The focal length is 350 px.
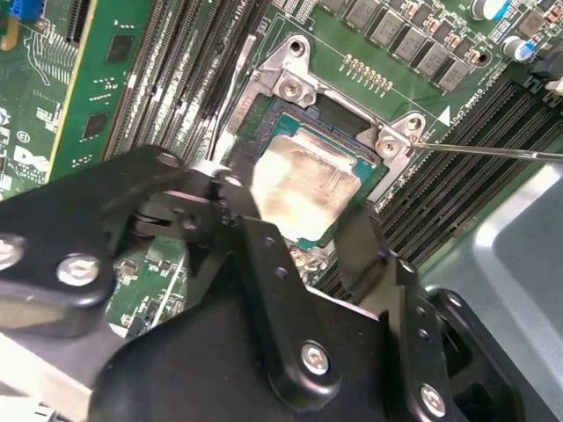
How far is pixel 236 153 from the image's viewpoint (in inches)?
5.51

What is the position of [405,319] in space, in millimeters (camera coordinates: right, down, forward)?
(31, 27, 86)

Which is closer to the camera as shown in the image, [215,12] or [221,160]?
[215,12]

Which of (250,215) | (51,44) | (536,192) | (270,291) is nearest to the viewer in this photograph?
(270,291)

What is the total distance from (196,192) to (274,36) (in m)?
0.063

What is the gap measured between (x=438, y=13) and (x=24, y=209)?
0.135 metres

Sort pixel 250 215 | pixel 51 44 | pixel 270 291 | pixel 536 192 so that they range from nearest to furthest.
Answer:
pixel 270 291 → pixel 250 215 → pixel 51 44 → pixel 536 192

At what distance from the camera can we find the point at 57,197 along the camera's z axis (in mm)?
73

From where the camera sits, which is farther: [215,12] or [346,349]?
[215,12]

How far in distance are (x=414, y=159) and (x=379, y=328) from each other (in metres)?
0.086

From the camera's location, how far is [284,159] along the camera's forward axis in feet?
0.470

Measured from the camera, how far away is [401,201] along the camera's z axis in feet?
0.513

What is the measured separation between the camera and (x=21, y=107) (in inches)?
5.48

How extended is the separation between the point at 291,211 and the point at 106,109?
8.3 centimetres

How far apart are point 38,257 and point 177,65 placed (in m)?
0.093

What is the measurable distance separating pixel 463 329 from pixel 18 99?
18.0 cm

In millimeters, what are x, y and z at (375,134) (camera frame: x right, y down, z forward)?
(39, -31, 142)

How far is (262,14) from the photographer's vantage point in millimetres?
120

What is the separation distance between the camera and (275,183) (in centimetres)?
14.9

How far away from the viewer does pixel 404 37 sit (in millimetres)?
121

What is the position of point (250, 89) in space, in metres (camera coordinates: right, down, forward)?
(-0.011, -0.046, 0.134)

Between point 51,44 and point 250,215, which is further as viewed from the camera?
point 51,44

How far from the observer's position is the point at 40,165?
0.504ft
